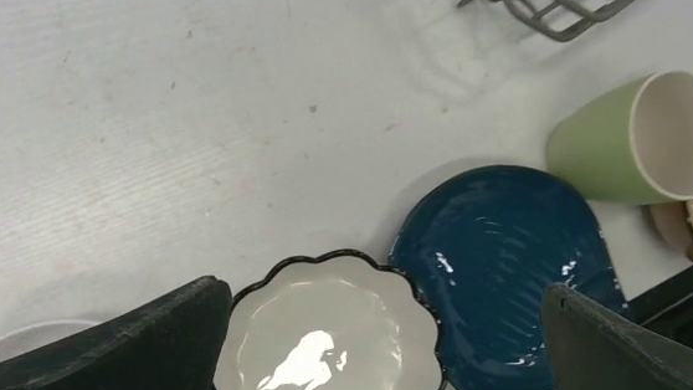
1. Which way, left or right, should the small white bowl at (328,380) be dragged across the image to reach the blue dish at (501,239)? Return JSON.
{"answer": "right"}
2. To put the blue dish at (501,239) at the small white bowl at (328,380), which way in the frame must it move? Answer with up or down. Return JSON.
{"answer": "down"}
